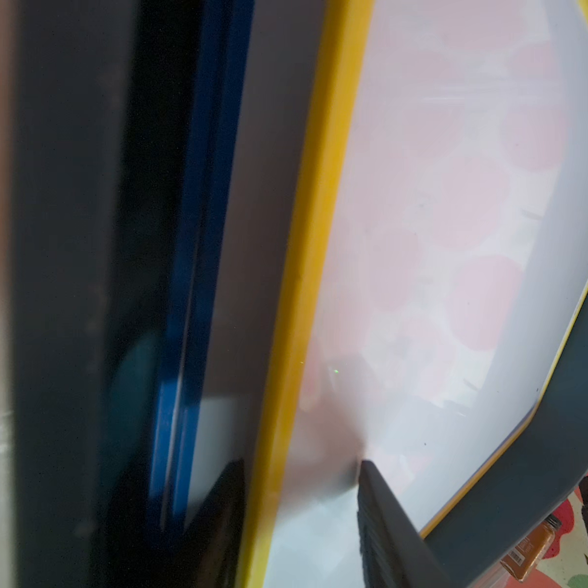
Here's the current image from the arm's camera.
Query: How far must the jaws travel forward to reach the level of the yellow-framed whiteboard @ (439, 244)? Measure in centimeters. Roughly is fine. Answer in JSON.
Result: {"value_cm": 2}
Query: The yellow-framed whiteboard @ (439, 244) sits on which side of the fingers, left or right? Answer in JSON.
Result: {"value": "right"}
